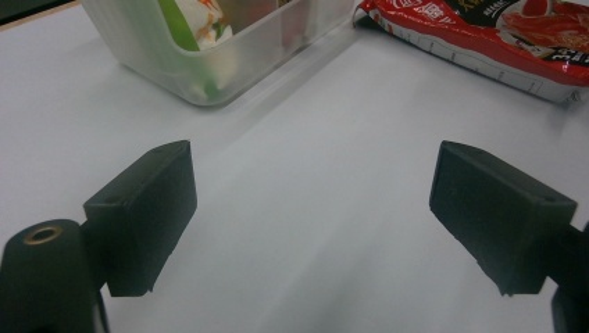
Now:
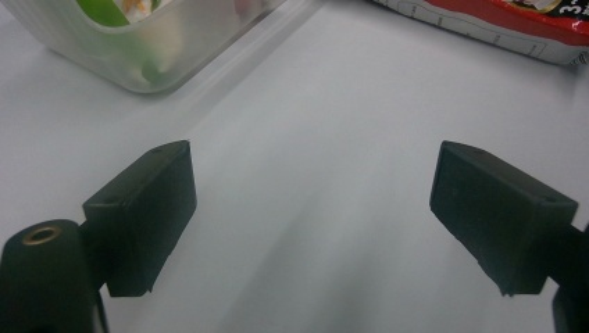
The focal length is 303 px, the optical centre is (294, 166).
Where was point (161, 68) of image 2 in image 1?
[219, 86]
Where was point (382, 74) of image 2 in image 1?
[401, 100]
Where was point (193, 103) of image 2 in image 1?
[241, 116]
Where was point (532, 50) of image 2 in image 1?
[531, 87]
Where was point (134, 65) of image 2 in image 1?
[199, 82]
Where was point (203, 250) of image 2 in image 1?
[250, 231]
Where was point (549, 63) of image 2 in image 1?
[547, 98]
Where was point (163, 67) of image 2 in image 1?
[220, 85]
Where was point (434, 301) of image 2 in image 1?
[439, 283]
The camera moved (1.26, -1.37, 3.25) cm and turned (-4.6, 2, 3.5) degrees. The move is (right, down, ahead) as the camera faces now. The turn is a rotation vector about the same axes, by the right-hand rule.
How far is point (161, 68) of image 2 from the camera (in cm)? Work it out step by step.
In image 1: (219, 86)
Lens distortion: small
With the camera's turn undone = (219, 86) rotated by (4.6, -2, -3.5) degrees = (200, 64)
Shift in x = 200 - 161 = 39 px
Pixels from centre = 200 - 294 = -94 px
Depth = (focal length * move right - pixels from centre * move ahead) / shift = (303 * 1.26 - (-94) * 3.25) / 39 = (381.78 - (-305.5)) / 39 = 687.28 / 39 = 17.6 cm
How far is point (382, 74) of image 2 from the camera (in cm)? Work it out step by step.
In image 1: (401, 100)
Lens distortion: small
With the camera's turn undone = (401, 100) rotated by (4.6, -2, -3.5) degrees = (386, 69)
Shift in y = 69 - 74 = -5 px, too small to triangulate
Depth ≈ 20.3 cm
